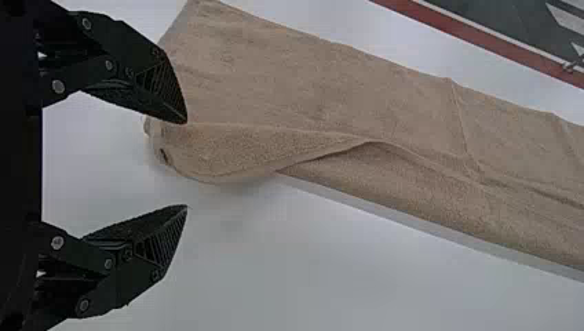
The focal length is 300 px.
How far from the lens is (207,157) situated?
0.859ft

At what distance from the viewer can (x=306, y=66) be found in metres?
0.383

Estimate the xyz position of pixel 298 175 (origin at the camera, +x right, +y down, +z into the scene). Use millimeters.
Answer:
(6, 11, 288)

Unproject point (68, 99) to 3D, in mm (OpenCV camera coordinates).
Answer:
(-206, -59, 271)

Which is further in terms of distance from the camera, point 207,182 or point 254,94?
point 254,94

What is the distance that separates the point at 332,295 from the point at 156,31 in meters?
0.346

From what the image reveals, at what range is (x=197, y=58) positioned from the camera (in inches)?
13.33

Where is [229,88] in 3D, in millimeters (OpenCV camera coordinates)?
(-69, -82, 325)

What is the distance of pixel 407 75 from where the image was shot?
0.438 metres

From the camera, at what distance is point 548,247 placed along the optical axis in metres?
0.321

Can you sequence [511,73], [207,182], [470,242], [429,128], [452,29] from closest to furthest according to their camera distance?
[207,182]
[470,242]
[429,128]
[511,73]
[452,29]

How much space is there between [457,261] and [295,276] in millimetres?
166

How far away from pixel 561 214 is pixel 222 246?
1.309 ft

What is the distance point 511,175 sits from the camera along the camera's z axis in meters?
0.373

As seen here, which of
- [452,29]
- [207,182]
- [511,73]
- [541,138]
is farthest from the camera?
[452,29]

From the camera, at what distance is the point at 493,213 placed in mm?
325

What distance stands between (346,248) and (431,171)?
0.146m

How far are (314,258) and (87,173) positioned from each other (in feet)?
0.652

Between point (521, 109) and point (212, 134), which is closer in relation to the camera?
point (212, 134)

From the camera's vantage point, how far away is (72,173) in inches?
9.29

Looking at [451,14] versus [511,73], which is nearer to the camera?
[511,73]

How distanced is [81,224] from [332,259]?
197 mm

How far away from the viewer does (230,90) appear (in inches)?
12.79
